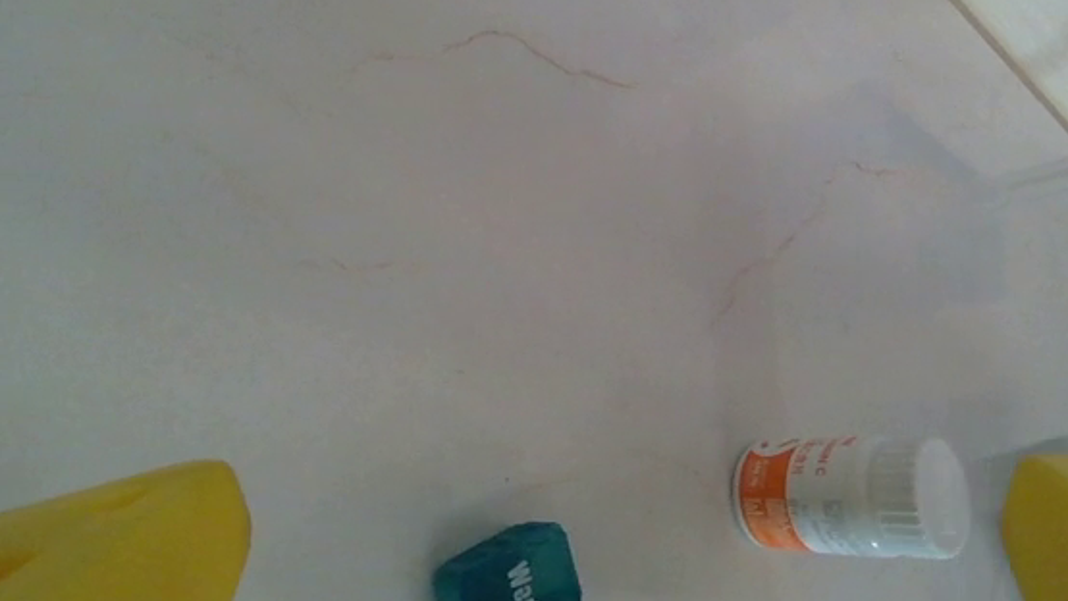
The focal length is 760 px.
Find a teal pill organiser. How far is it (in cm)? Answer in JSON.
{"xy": [517, 600], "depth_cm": 21.4}
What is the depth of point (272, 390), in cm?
20.5
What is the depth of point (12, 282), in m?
0.17
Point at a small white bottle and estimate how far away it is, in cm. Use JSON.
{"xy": [851, 497], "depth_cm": 27.3}
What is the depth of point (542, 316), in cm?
27.2
